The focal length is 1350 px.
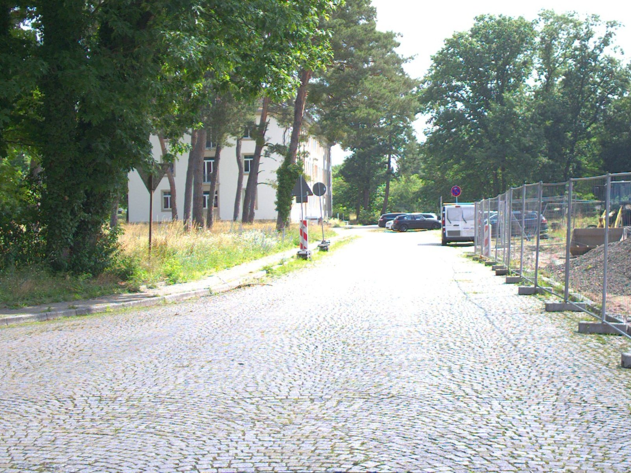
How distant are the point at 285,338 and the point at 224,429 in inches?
281

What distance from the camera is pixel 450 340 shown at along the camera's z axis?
52.6 ft

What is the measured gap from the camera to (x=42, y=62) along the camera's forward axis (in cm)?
2787

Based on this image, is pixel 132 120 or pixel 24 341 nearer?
pixel 24 341

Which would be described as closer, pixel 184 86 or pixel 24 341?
pixel 24 341

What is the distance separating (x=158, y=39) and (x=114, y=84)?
1.60m

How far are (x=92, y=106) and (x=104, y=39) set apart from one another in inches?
57.6

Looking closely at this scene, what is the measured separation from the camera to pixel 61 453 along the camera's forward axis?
8.73 m

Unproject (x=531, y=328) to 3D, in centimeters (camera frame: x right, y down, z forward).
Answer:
(285, 121, 1785)

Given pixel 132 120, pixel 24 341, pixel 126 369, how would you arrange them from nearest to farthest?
pixel 126 369 < pixel 24 341 < pixel 132 120

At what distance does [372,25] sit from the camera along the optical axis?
254 feet

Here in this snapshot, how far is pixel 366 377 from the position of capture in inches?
502

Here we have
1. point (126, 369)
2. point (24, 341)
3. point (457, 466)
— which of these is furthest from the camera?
point (24, 341)

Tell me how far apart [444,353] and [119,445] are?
637cm

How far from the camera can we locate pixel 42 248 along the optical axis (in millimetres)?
28110

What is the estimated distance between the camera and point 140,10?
27.3 meters

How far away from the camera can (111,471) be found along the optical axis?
8153mm

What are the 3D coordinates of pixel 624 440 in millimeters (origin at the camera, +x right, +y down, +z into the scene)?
(2142, 1406, 9377)

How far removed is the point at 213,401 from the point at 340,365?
9.07ft

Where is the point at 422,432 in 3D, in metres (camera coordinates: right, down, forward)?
(0.76, 1.38, 9.56)

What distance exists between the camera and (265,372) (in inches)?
518

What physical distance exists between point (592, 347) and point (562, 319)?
354cm

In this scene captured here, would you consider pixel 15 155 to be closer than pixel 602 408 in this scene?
No
